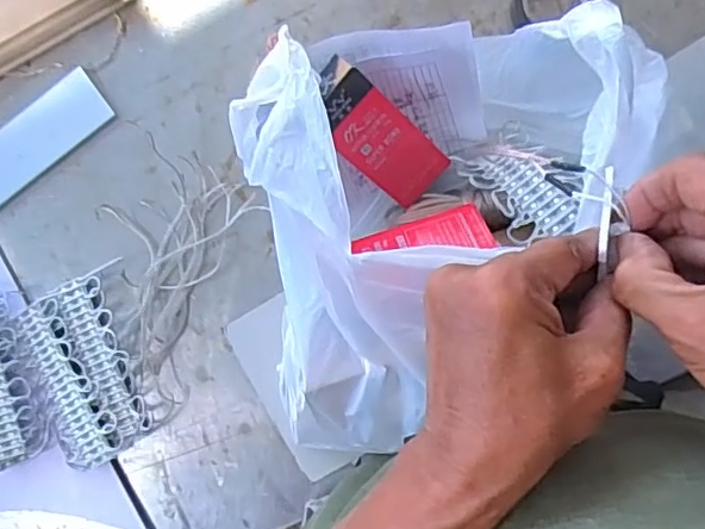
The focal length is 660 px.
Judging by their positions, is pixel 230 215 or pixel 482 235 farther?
pixel 230 215

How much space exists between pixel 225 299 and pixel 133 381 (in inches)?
3.84

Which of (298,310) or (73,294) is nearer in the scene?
(298,310)

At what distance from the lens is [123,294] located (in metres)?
0.520

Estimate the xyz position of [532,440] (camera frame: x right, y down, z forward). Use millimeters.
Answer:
(69, 68, 260)

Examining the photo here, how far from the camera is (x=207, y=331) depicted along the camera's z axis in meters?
0.523

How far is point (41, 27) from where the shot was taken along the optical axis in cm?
52.5

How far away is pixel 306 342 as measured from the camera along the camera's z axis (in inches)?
16.68

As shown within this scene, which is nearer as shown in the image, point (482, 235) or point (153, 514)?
point (482, 235)

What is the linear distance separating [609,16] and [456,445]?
0.217 metres

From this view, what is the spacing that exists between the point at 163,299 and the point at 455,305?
12.30 inches

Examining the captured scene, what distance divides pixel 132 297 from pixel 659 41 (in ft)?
1.456

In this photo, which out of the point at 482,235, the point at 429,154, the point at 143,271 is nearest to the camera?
the point at 482,235

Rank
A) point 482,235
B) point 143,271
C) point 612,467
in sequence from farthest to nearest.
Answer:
point 143,271 > point 482,235 > point 612,467

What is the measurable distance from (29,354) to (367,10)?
383 millimetres

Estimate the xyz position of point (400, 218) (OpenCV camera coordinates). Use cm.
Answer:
(3.5, -3.3, 49.0)

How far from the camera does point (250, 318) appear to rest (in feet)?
1.682

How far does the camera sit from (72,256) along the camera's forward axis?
1.746ft

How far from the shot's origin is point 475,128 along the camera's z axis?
19.56 inches

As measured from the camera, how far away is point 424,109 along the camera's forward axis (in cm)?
48.5

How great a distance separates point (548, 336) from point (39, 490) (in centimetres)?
44.3

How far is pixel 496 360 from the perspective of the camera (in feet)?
0.860

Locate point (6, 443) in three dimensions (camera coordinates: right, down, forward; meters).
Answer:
(-0.277, 0.144, 0.511)
